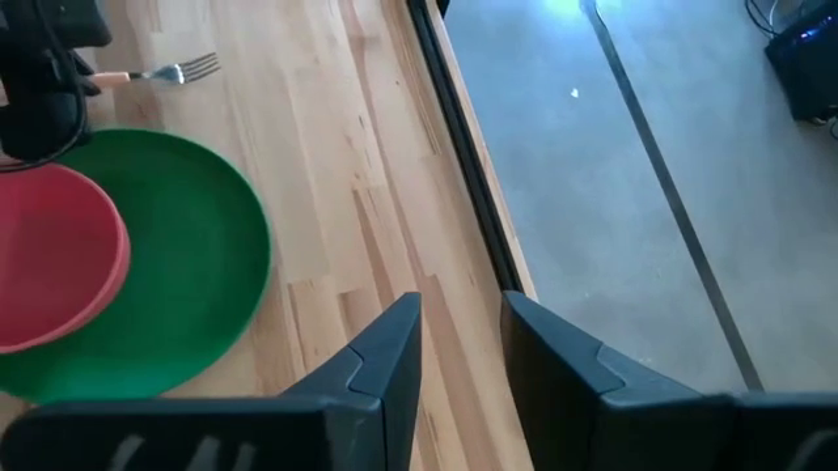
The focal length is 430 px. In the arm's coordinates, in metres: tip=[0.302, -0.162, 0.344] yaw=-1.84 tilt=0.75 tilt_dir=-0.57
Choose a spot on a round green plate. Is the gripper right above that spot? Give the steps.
Round green plate: at (176, 318)
Going straight down, the gripper lands at: (345, 370)
Offset right in the picture: about -0.166 m
Offset up in the picture: about 0.045 m
Picture right, in the arm's axes = (cos(yaw), sin(yaw)) = (cos(-1.84), sin(-1.84)) = (-0.266, -0.964)
Picture up, in the arm's axes = (-sin(yaw), cos(yaw)) = (0.964, -0.266)
Move = offset right * picture right + offset up * picture up = -0.166 * (-0.266, -0.964) + 0.045 * (0.964, -0.266) = (0.088, 0.148) m
New position = tip + move = (0.302, -0.162) + (0.088, 0.148) = (0.390, -0.014) m
Distance to move = sqrt(0.088^2 + 0.148^2) = 0.172 m
Lined up (within 0.02 m)? 0.172 >= 0.02, so no
